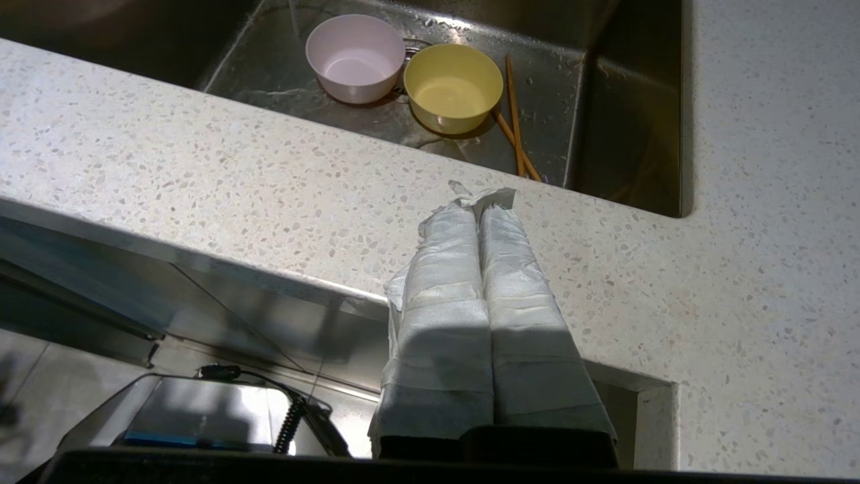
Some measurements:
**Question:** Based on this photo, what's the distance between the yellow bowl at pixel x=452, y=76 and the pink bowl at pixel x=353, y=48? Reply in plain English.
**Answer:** 5.4 inches

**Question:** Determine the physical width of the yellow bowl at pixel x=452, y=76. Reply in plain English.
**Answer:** I'd say 4.6 inches.

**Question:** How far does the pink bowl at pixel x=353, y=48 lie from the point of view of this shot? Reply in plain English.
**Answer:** Estimated at 22.7 inches.

